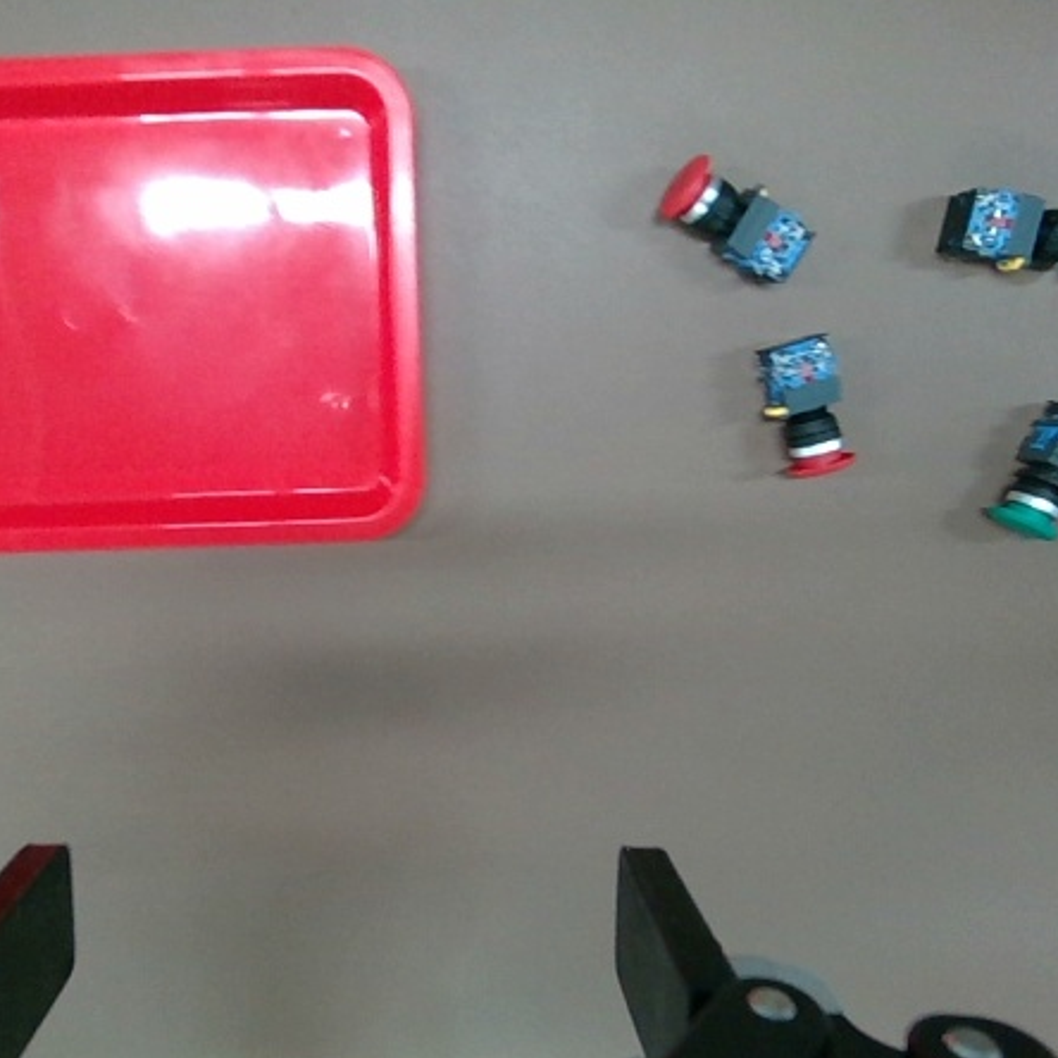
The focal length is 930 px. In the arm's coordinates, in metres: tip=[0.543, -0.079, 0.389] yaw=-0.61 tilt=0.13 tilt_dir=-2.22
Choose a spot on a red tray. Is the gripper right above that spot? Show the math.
Red tray: at (115, 287)
Spot straight below the gripper: (390, 484)
Offset right in the picture ≈ -0.156 m
Offset up in the picture ≈ 0.113 m
Picture right, in the arm's axes = (cos(yaw), sin(yaw)) = (cos(-0.61), sin(-0.61)) = (0.820, -0.573)
Picture up, in the arm's axes = (-sin(yaw), cos(yaw)) = (0.573, 0.820)
Move = offset right * picture right + offset up * picture up = -0.156 * (0.820, -0.573) + 0.113 * (0.573, 0.820) = (-0.063, 0.182) m
Target = tip + move = (0.543, -0.079) + (-0.063, 0.182) = (0.480, 0.103) m
Length of the move = sqrt((-0.063)^2 + 0.182^2) = 0.193 m
Lined up (within 0.02 m)? 0.193 >= 0.02, so no
